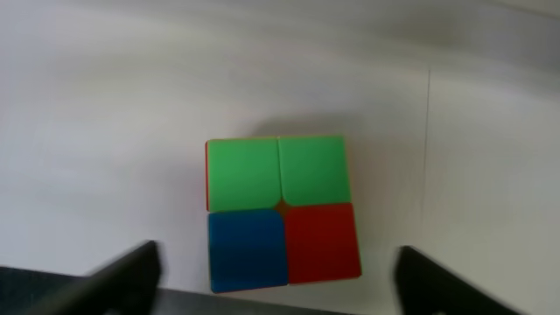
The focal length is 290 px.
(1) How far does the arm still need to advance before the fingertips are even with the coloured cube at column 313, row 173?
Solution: approximately 2.0 centimetres
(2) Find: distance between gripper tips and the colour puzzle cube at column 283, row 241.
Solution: approximately 0.3 centimetres
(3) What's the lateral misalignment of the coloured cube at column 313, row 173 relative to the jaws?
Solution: right: 1.3 centimetres
